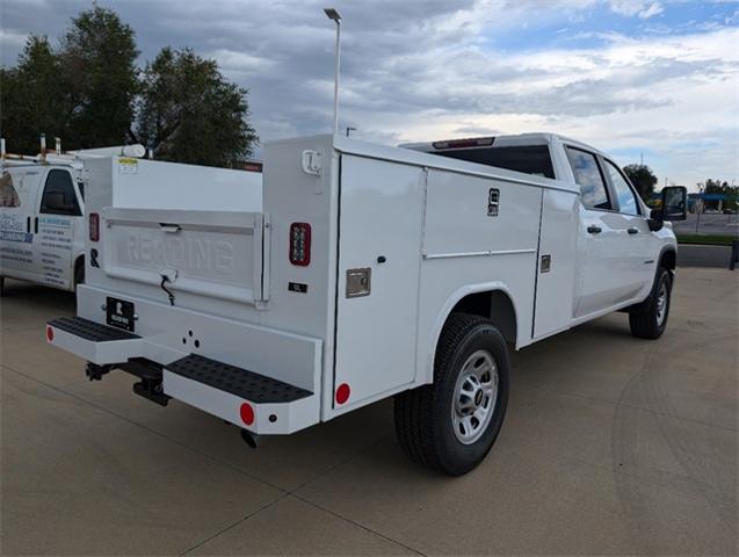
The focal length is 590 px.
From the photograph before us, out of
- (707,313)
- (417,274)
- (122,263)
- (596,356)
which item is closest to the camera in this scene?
(417,274)

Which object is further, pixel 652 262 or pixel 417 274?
pixel 652 262

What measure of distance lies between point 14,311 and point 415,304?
7333 millimetres

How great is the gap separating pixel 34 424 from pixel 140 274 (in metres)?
1.60

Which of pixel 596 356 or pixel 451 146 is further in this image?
pixel 596 356

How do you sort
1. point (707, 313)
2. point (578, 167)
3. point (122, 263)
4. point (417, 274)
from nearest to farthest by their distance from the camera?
point (417, 274), point (122, 263), point (578, 167), point (707, 313)

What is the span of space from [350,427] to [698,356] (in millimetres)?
4586

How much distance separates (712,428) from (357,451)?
8.93ft

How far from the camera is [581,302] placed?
5023 mm

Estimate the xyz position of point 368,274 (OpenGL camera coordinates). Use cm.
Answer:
(-1, 2, -266)

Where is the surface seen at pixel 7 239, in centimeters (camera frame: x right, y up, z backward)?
(-542, 58, -886)

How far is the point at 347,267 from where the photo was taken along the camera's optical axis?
2555 mm

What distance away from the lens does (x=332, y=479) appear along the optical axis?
3.46 metres

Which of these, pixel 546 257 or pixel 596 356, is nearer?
pixel 546 257

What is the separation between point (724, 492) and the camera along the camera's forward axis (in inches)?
135

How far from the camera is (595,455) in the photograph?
3902 mm

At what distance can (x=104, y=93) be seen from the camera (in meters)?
25.6

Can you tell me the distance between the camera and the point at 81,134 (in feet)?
83.1

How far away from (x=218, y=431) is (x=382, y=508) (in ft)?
4.90

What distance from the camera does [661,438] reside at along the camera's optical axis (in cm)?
424

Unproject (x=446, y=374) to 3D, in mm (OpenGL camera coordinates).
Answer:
(413, -517, -3191)

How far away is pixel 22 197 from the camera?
8531mm

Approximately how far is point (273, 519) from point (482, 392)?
1.44 metres
